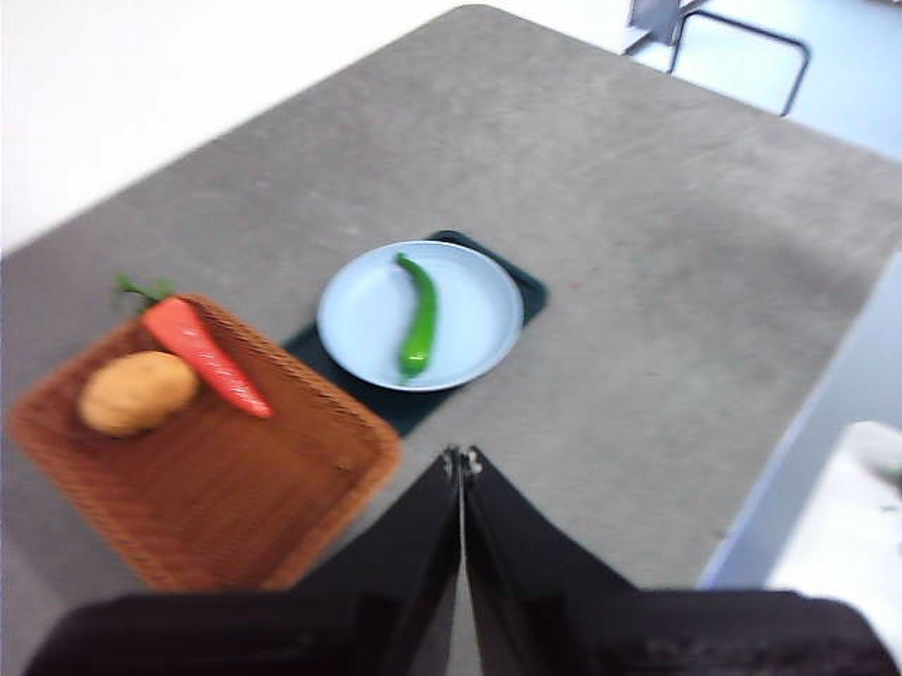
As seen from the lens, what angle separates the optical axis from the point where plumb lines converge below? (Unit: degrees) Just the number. 39
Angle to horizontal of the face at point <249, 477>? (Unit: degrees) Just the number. 1
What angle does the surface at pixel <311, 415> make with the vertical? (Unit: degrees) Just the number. 31
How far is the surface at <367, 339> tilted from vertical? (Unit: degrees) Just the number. 89
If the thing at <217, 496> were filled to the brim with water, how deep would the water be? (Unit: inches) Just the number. 2.0
